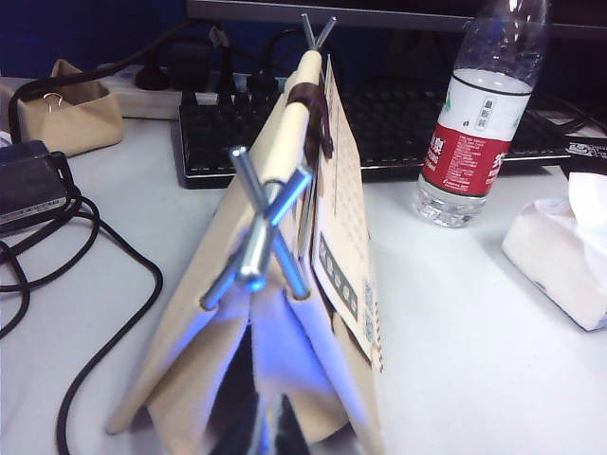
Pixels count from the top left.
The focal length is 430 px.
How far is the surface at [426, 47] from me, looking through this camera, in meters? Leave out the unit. 0.547
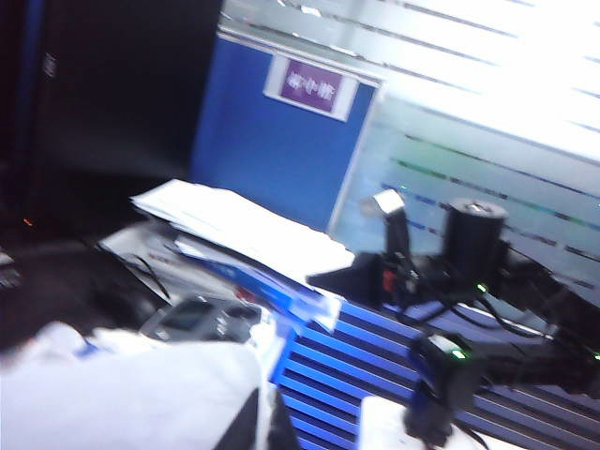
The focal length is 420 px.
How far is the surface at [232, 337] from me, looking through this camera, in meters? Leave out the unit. 0.548
